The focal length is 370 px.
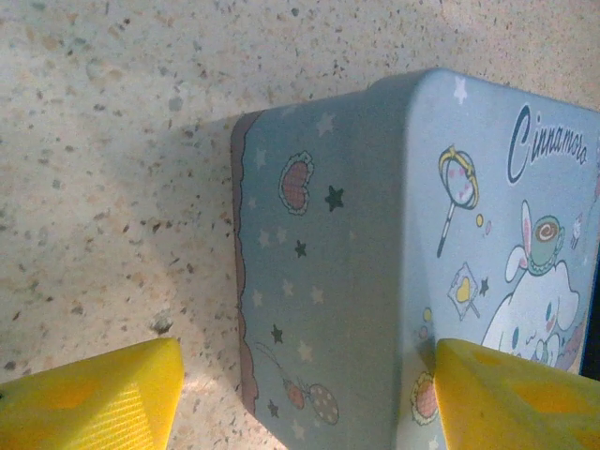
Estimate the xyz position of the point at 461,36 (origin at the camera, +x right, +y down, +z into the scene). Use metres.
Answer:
(0.099, -0.115, 0.220)

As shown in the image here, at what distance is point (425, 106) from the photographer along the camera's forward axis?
7.1cm

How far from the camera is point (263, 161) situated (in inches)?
4.33

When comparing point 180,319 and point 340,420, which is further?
point 180,319

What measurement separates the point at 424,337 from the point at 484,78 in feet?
0.739

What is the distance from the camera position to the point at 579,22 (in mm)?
355

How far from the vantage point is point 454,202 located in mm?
84

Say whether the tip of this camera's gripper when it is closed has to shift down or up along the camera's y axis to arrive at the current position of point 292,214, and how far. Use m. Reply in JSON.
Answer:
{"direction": "up", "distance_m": 0.037}

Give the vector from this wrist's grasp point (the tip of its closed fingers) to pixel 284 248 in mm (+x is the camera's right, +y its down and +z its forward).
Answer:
(-6, -27, 14)

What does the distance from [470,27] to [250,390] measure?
0.786ft

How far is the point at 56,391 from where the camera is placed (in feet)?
0.227

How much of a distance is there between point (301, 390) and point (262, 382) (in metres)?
0.024

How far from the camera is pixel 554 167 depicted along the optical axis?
0.123m

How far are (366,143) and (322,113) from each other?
0.055 ft

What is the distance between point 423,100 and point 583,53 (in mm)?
435

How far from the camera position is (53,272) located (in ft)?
0.328

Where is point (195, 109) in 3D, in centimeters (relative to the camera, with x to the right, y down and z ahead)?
(-3.4, -3.8, 12.0)

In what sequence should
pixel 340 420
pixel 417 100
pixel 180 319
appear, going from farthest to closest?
pixel 180 319 → pixel 340 420 → pixel 417 100

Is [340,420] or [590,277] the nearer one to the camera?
[340,420]

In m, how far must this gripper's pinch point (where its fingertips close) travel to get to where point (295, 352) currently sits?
0.017

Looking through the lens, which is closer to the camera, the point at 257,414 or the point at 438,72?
the point at 438,72

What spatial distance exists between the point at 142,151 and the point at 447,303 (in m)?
0.097

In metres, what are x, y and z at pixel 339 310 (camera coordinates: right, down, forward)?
(0.010, 0.022, 0.091)

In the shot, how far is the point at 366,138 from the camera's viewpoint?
0.077m

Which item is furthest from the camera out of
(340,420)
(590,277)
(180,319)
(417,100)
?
(590,277)

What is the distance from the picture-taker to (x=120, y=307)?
0.369 ft

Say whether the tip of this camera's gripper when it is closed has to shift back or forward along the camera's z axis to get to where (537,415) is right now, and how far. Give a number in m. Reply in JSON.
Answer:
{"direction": "back", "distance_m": 0.035}
